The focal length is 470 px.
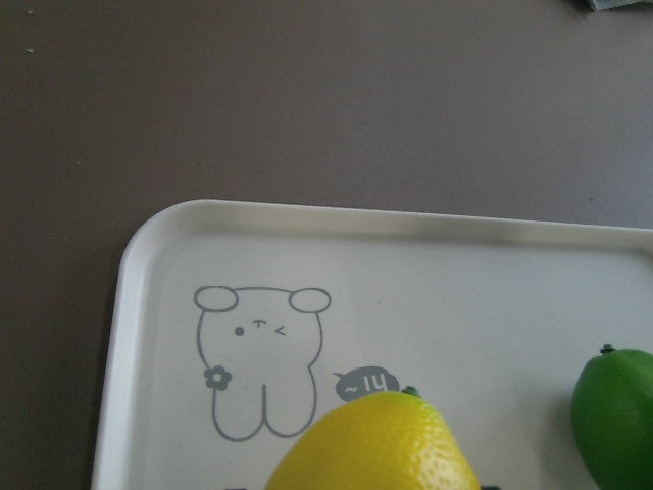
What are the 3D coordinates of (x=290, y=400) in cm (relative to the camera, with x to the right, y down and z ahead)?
(-1.5, 6.3, 19.6)

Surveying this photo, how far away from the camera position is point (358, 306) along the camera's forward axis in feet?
0.723

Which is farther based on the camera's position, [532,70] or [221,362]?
[532,70]

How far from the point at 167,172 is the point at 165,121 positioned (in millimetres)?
30

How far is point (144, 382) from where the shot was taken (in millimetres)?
186

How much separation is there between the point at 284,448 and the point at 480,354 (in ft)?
0.331

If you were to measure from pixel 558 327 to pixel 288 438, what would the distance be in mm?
147

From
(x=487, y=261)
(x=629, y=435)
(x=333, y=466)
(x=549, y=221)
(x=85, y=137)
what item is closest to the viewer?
(x=333, y=466)

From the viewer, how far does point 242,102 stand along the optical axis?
0.255 meters

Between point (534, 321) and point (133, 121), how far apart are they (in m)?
0.223

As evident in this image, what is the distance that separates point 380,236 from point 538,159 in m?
0.124

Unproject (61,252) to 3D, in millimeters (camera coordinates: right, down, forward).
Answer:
(-112, 2, 200)

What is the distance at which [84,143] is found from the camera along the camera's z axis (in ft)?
0.733

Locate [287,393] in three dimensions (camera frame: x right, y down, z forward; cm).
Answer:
(-1.6, 6.0, 19.7)

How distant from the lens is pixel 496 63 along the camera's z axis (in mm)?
316

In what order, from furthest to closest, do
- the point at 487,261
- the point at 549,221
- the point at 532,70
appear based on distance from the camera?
1. the point at 532,70
2. the point at 549,221
3. the point at 487,261

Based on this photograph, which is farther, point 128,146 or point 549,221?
point 549,221

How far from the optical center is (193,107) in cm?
24.6

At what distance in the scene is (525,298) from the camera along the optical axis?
0.799ft

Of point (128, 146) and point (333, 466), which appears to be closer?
point (333, 466)

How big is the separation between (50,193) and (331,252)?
0.421 ft

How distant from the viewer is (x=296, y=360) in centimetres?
20.3

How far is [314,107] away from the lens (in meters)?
0.265
